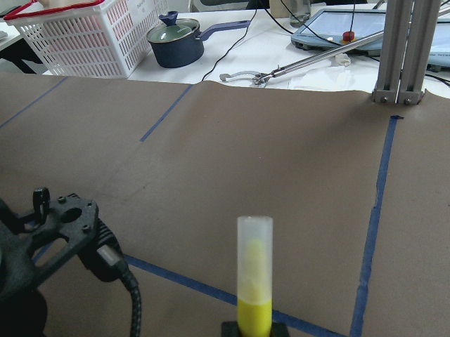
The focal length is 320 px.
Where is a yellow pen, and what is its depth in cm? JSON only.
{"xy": [254, 228], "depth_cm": 14.0}
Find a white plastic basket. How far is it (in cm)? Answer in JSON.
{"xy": [95, 38], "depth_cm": 93.0}
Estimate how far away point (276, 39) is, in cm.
101.1
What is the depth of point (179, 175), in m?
0.50
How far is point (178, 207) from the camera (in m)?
0.46
